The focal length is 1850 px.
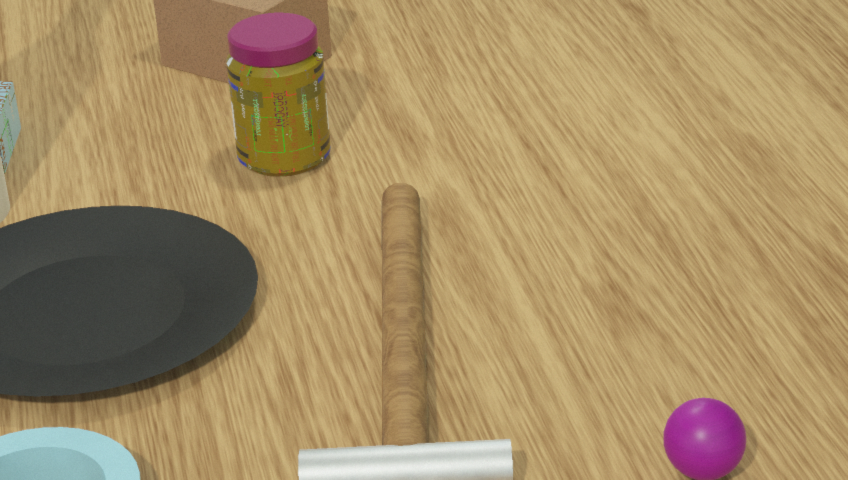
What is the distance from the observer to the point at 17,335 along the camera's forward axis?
3.638 feet

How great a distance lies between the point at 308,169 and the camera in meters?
1.274

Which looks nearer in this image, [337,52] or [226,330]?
[226,330]

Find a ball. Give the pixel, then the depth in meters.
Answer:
(704, 439), 0.940 meters

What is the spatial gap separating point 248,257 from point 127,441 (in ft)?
0.577

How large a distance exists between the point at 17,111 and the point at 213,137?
14.7 centimetres

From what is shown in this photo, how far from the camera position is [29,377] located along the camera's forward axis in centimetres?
105.7

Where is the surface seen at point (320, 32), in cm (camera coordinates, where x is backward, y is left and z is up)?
(-141.4, 7.9, 15.9)

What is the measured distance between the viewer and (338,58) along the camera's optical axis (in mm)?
1432

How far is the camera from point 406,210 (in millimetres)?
1174

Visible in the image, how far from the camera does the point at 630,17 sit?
1.472m

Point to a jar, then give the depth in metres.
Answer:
(278, 94), 1.234 metres

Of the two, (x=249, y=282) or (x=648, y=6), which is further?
(x=648, y=6)

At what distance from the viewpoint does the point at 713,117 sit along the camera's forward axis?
1318mm

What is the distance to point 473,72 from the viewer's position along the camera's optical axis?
1399 millimetres

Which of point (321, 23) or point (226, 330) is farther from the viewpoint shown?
point (321, 23)

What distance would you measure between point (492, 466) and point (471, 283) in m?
0.212

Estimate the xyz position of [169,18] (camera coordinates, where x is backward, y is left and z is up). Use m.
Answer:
(-1.407, 0.193, 0.168)

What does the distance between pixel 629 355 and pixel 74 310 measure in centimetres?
33.9
